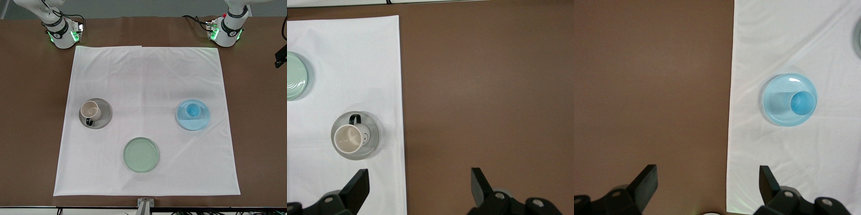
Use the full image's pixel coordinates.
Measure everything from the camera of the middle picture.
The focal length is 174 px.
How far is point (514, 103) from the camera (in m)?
0.626
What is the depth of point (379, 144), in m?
0.650
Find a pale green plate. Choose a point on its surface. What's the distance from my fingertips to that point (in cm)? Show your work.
Where the fingertips would meet: at (420, 171), depth ~ 16.4 cm
Pale green plate: at (293, 82), depth ~ 63.9 cm
Ahead = object depth - fingertip depth = 63.9 - 16.4 = 47.5 cm
Right of the fingertips ~ -50.2 cm
Down from the fingertips ~ -15.3 cm
Distance = sqrt(ahead**2 + right**2 + down**2) = sqrt(47.5**2 + (-50.2)**2 + (-15.3)**2) = 70.8 cm
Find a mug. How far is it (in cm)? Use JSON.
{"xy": [347, 138], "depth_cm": 64.0}
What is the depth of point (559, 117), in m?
0.622
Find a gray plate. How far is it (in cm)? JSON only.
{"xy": [373, 133], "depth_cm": 64.3}
